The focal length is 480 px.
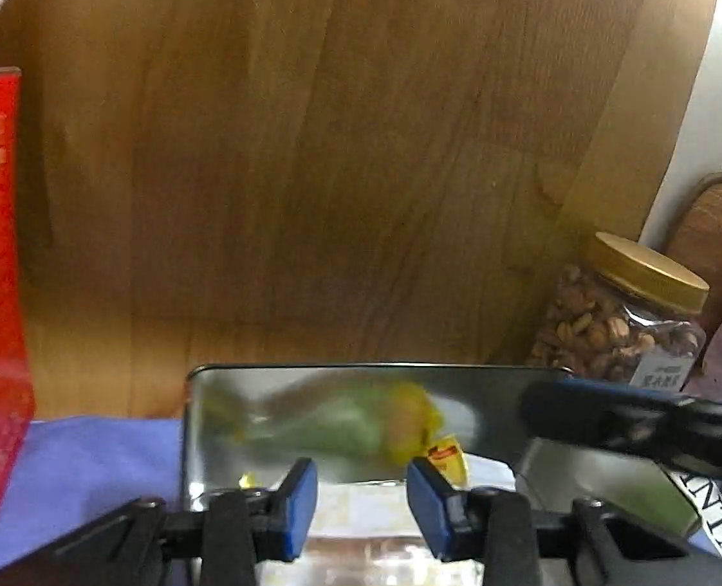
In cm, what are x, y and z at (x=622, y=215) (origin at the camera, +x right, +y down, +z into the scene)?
(19.1, -6.3, 31.6)

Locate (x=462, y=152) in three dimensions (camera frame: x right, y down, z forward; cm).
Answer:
(5.7, -8.2, 26.6)

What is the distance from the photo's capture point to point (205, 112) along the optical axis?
22.3 cm

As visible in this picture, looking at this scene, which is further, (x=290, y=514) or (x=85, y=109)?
(x=85, y=109)

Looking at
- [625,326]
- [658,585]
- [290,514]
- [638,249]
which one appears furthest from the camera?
[638,249]

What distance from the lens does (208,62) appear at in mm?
210

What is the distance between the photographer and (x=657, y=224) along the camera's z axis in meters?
0.327

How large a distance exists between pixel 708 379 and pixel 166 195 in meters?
0.467

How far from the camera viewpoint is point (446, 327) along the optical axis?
33.1 centimetres

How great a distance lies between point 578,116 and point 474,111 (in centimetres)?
7.3

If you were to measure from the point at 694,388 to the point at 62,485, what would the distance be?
51.1cm

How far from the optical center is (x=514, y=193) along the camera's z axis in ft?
0.945

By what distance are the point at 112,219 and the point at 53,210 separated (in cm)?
3.6

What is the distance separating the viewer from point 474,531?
0.300 ft

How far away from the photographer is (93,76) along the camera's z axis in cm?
19.6

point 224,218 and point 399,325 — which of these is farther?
point 399,325

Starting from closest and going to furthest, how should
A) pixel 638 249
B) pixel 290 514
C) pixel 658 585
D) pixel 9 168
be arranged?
pixel 658 585 < pixel 290 514 < pixel 9 168 < pixel 638 249

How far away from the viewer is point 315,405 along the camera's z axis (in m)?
0.209

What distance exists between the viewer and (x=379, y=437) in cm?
22.7

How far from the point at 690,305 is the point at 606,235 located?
7.9 centimetres

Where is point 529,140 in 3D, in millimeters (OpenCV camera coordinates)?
(100, -95, 270)

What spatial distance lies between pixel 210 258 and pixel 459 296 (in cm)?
16.3

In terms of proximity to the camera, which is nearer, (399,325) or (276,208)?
(276,208)
